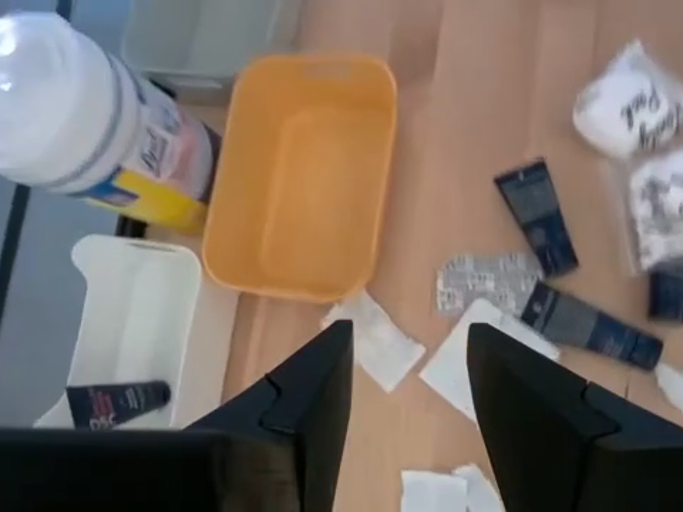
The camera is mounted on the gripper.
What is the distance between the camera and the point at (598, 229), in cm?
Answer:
38 cm from the camera.
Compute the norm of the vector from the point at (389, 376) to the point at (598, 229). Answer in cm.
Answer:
They're about 22 cm apart.
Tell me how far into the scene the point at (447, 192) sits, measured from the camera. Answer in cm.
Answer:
Maybe 42 cm.
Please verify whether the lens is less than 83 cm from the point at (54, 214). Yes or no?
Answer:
No.
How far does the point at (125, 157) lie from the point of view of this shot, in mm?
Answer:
Somewhere near 328 mm.
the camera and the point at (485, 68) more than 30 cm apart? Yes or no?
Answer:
Yes.
